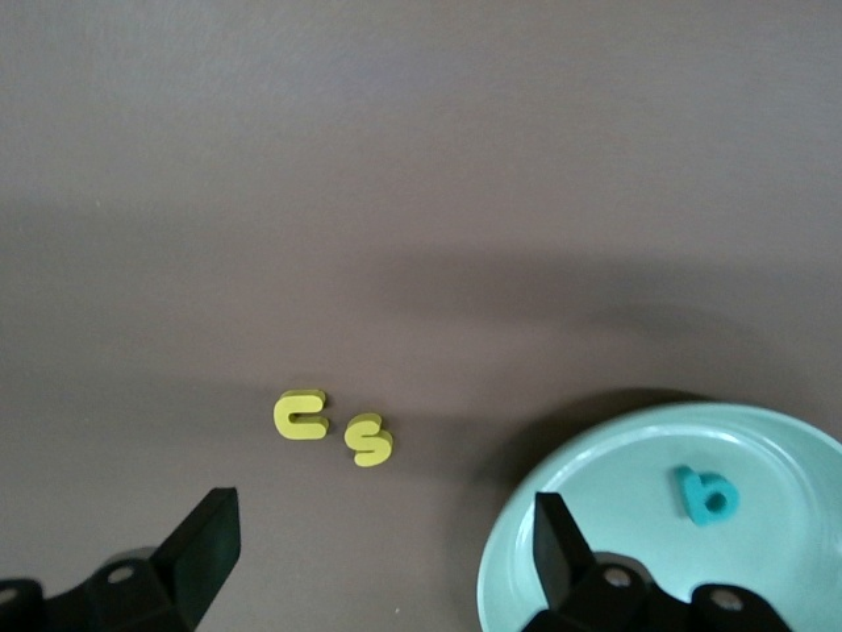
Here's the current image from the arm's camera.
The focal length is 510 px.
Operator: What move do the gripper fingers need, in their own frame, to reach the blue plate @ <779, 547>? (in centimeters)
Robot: right by 19.7 cm; down by 7.1 cm; forward by 9.0 cm
